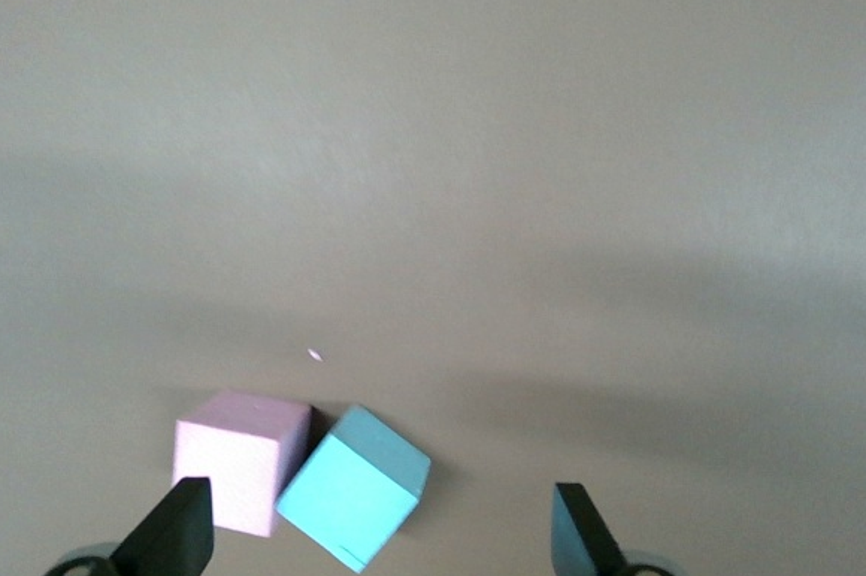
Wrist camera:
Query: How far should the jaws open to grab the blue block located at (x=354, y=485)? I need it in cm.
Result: Roughly 6.3 centimeters.
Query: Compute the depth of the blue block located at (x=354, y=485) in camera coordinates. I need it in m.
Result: Approximately 0.322 meters.
